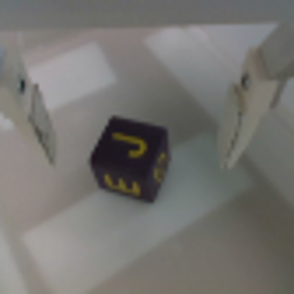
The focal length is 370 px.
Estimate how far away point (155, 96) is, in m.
0.281
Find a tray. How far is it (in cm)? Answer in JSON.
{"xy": [194, 246], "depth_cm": 21.8}
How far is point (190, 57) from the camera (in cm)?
30.2
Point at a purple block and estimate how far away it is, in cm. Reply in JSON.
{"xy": [131, 162], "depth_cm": 20.8}
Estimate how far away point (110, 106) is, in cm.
27.6
